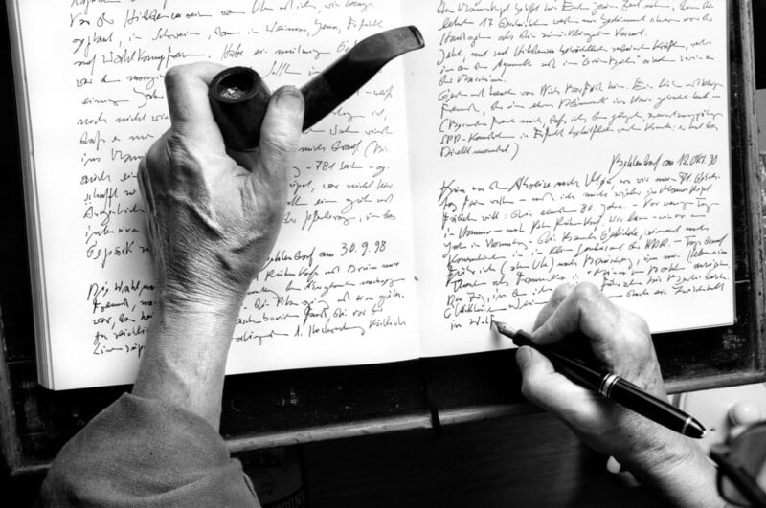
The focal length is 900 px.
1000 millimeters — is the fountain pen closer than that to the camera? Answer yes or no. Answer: Yes.
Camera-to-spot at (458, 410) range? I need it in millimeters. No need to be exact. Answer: 671 millimeters.
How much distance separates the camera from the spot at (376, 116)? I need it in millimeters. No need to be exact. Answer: 645 millimeters.
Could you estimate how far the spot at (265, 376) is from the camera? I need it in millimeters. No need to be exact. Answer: 656 millimeters.
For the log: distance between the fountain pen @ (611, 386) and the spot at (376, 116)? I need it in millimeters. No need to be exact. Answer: 247 millimeters.
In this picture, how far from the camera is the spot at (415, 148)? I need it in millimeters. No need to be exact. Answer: 651 millimeters.
